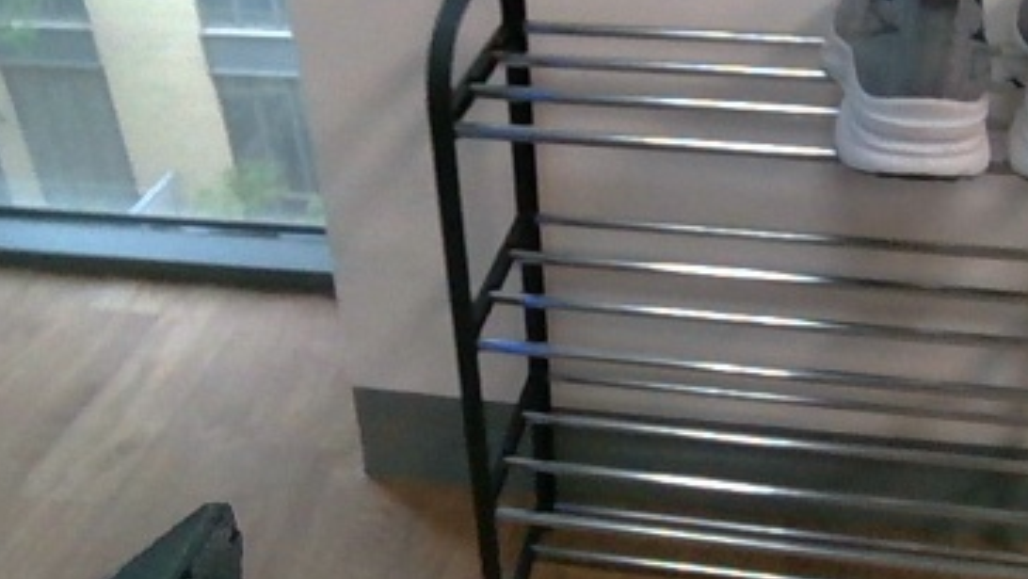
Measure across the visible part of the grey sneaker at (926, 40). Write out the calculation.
True size ≈ 9.8 cm
Opposite edges: (826, 38), (987, 42)
Apparent size = √((987 − 826)² + (42 − 38)²) = 161 px
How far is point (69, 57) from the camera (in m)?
1.437
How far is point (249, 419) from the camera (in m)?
1.267
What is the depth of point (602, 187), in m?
0.874
